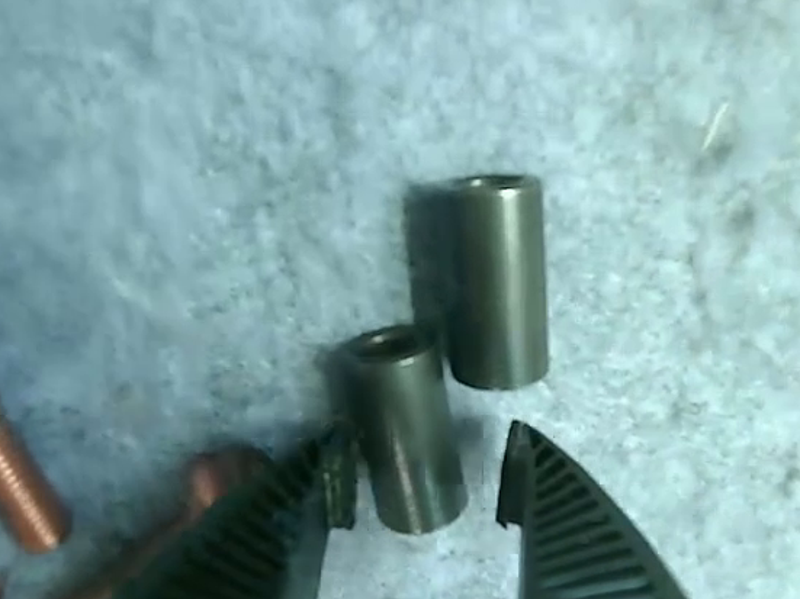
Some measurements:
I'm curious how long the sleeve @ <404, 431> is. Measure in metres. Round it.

It measures roughly 0.04 m.

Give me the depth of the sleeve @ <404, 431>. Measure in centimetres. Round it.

Close to 11 cm.

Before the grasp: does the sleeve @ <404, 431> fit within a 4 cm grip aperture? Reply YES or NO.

YES

